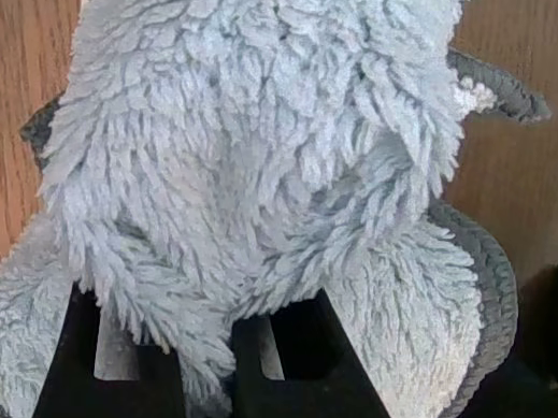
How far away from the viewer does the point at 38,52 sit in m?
0.434

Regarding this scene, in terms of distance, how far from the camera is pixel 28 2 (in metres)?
0.418

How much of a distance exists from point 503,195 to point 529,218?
31mm

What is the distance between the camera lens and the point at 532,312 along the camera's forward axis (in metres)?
0.603

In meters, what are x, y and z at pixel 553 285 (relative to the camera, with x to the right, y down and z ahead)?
(0.199, 0.057, 0.586)

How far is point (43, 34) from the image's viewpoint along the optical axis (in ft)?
1.409

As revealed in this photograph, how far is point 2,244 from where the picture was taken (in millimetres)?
500

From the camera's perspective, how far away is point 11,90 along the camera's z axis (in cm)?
44.3

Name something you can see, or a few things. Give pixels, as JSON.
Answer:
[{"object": "cloth", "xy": [271, 74]}]

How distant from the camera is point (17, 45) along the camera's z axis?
43.0 centimetres

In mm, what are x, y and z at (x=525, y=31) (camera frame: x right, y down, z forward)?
(153, -114, 494)

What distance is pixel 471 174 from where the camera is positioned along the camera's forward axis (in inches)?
21.35
